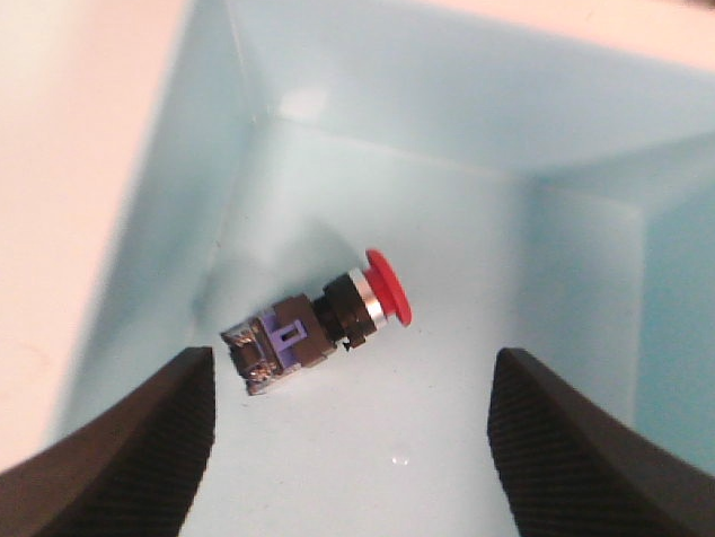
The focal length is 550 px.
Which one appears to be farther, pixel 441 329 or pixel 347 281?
pixel 441 329

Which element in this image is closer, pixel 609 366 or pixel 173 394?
pixel 173 394

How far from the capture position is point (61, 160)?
0.29 meters

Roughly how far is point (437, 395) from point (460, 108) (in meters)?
0.14

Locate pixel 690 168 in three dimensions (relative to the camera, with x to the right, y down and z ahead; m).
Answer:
(0.160, -0.048, 0.269)

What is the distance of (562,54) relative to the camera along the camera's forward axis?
225mm

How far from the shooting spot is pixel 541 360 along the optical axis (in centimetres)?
29.1

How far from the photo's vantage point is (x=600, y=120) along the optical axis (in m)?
0.26

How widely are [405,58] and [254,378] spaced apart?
5.96 inches

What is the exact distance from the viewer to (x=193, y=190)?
0.23 meters

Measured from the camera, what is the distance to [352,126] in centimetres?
29.7

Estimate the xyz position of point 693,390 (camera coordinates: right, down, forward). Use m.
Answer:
(0.146, 0.053, 0.246)

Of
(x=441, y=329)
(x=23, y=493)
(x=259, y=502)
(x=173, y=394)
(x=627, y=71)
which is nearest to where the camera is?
(x=23, y=493)

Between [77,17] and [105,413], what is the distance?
0.971ft

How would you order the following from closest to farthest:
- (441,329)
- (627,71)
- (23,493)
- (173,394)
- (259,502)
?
(23,493) → (173,394) → (627,71) → (259,502) → (441,329)

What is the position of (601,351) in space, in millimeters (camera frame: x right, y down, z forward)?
(128, 43, 295)

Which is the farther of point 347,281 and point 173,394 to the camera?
point 347,281

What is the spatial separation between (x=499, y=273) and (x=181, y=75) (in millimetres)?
185

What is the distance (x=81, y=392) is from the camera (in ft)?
0.57

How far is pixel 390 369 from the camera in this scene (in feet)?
0.92

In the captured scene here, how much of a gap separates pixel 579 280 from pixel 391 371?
0.11 metres

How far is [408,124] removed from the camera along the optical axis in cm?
28.7

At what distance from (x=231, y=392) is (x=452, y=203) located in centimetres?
15.1
